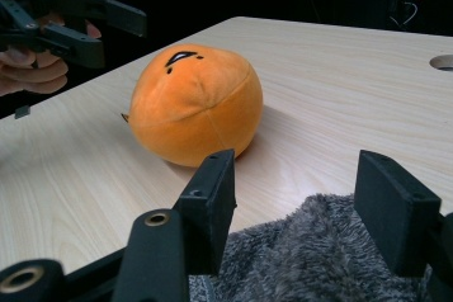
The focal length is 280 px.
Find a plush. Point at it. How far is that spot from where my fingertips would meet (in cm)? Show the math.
Where the fingertips would meet: at (290, 165), depth ≈ 11.2 cm
Plush: at (193, 118), depth ≈ 21.3 cm
Forward = object depth − fingertip depth = 21.3 − 11.2 = 10.1 cm
Right of the fingertips ≈ -6.7 cm
Down from the fingertips ≈ -3.1 cm
Total distance = √(forward² + right² + down²) = √(10.1² + (-6.7)² + (-3.1)²) = 12.5 cm
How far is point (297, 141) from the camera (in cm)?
28.7
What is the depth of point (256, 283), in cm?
16.0
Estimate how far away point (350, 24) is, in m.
1.565
